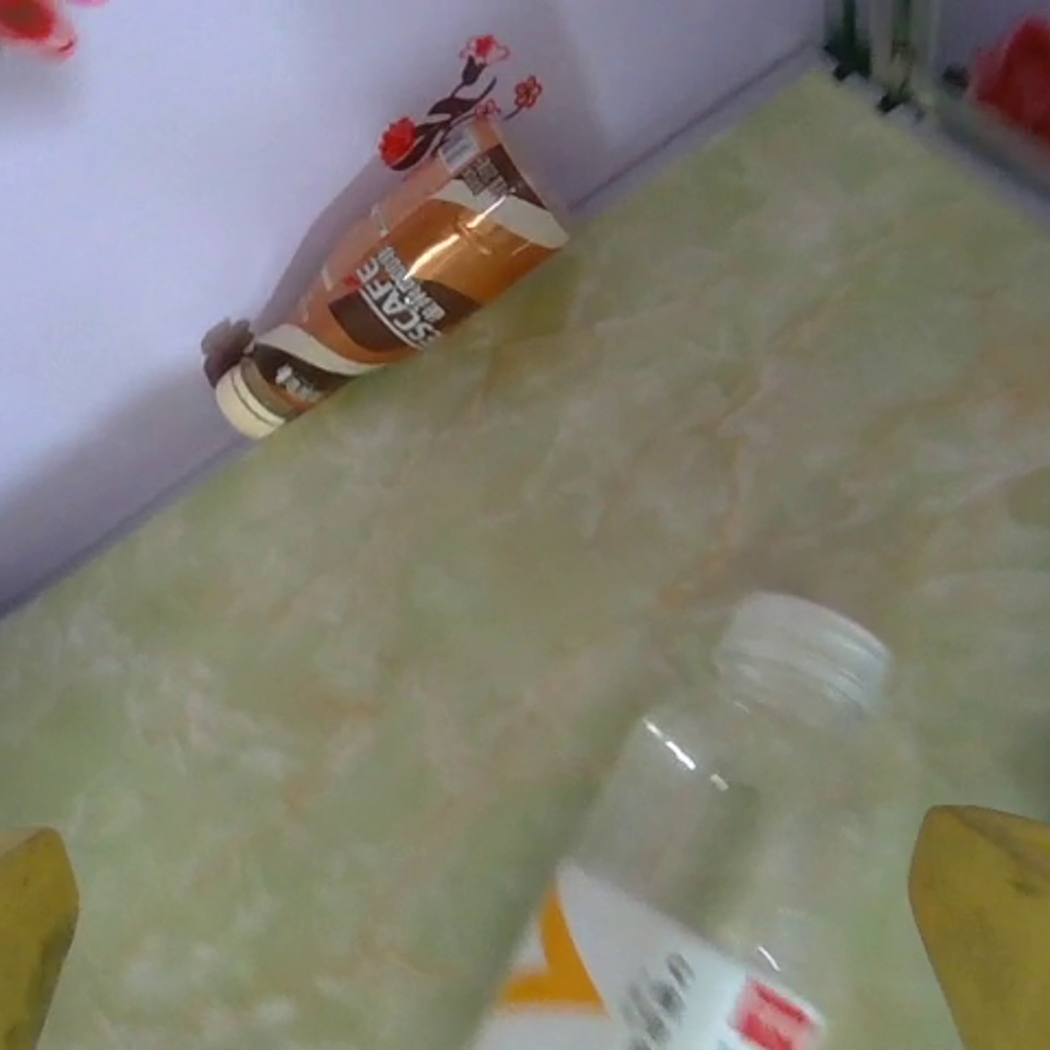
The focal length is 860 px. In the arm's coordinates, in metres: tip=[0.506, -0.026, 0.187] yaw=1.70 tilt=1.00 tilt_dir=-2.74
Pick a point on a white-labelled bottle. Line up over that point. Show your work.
White-labelled bottle: at (683, 930)
Where the gripper would land: (692, 926)
Error right in the picture ≈ -0.002 m
Error up in the picture ≈ -0.001 m
Picture right, in the arm's axes = (cos(yaw), sin(yaw)) = (cos(1.70), sin(1.70)) = (-0.129, 0.992)
Picture up, in the arm's axes = (-sin(yaw), cos(yaw)) = (-0.992, -0.129)
Move = error right × picture right + error up × picture up = -0.002 × (-0.129, 0.992) + (-0.001) × (-0.992, -0.129) = (0.001, -0.002) m
New position = tip + move = (0.506, -0.026) + (0.001, -0.002) = (0.507, -0.028) m
Distance to move = √(0.001² + (-0.002)²) = 0.002 m
Lined up already (within 0.02 m)? 0.002 < 0.02, so yes
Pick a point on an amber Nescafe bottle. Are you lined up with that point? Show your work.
Amber Nescafe bottle: at (464, 228)
Where the gripper would land: (692, 926)
Error right in the picture ≈ -0.050 m
Error up in the picture ≈ 0.231 m
Picture right, in the arm's axes = (cos(yaw), sin(yaw)) = (cos(1.70), sin(1.70)) = (-0.129, 0.992)
Picture up, in the arm's axes = (-sin(yaw), cos(yaw)) = (-0.992, -0.129)
Move = error right × picture right + error up × picture up = -0.050 × (-0.129, 0.992) + 0.231 × (-0.992, -0.129) = (-0.223, -0.079) m
New position = tip + move = (0.506, -0.026) + (-0.223, -0.079) = (0.283, -0.105) m
Distance to move = √((-0.223)² + (-0.079)²) = 0.237 m
Lined up (within 0.02 m)? 0.237 ≥ 0.02, so no
